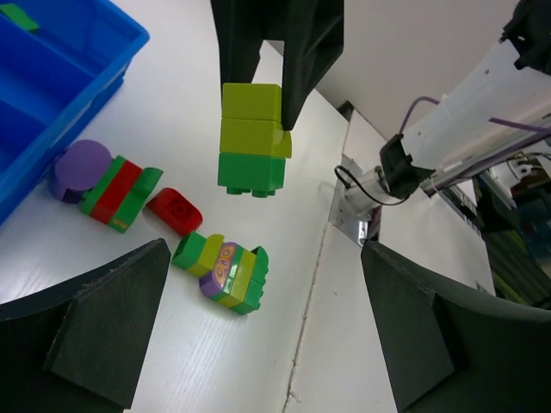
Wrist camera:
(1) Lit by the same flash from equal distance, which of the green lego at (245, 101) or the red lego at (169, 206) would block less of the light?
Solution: the green lego
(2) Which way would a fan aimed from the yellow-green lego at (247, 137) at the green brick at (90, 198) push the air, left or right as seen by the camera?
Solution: left
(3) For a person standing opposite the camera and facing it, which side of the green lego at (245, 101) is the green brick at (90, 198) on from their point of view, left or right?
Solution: right
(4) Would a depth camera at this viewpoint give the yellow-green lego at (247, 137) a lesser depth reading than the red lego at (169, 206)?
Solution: yes
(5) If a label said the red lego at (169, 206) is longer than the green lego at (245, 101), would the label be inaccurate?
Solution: no
